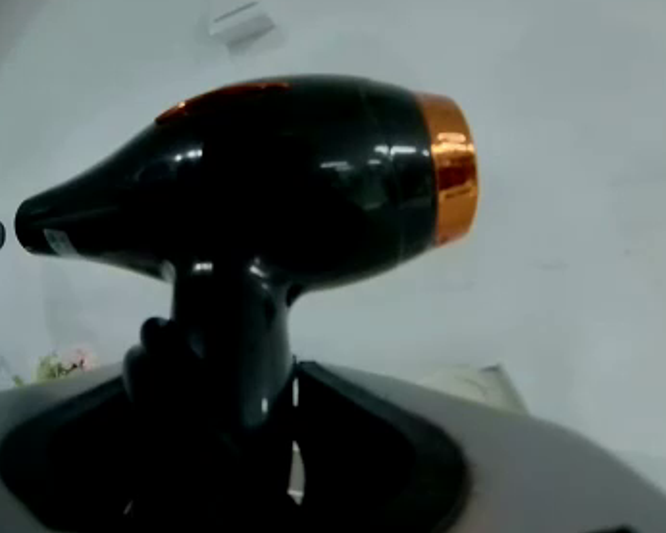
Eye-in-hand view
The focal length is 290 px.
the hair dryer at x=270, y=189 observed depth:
3.3 in
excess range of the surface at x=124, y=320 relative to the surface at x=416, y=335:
4.4 in
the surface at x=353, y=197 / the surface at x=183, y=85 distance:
17.2 in
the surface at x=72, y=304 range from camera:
21.4 in
